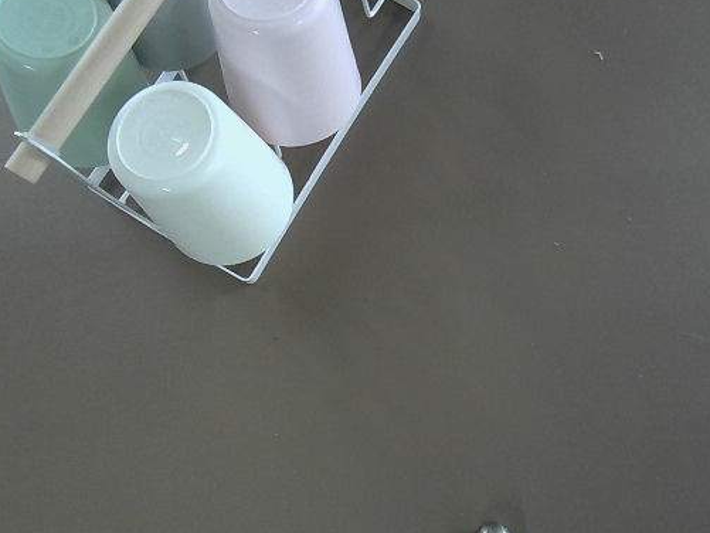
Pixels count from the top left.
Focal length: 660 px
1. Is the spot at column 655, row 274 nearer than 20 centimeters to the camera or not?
No.
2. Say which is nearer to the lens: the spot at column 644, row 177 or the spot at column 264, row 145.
The spot at column 264, row 145.
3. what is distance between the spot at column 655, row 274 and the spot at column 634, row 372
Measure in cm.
About 6.6 centimeters.
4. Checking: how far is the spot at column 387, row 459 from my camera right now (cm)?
About 41.6 centimeters.
